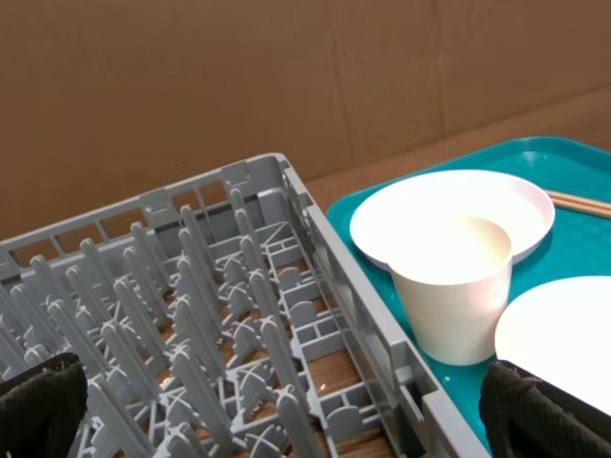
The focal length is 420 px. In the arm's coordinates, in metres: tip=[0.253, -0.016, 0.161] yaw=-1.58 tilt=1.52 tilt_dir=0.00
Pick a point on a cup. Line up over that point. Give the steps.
Cup: at (456, 286)
Where the gripper would land: below the picture
Gap right in the picture ~ 0.077 m
Gap up in the picture ~ 0.118 m
Picture right, in the arm's axes = (cos(yaw), sin(yaw)) = (cos(-1.58), sin(-1.58)) = (-0.009, -1.000)
Picture up, in the arm's axes = (-sin(yaw), cos(yaw)) = (1.000, -0.009)
Move = gap right * picture right + gap up * picture up = 0.077 * (-0.009, -1.000) + 0.118 * (1.000, -0.009) = (0.117, -0.078) m
Target = tip + move = (0.253, -0.016) + (0.117, -0.078) = (0.370, -0.094) m
Length of the move = sqrt(0.117**2 + (-0.078)**2) = 0.141 m
Lined up already (within 0.02 m)? 0.141 >= 0.02, so no
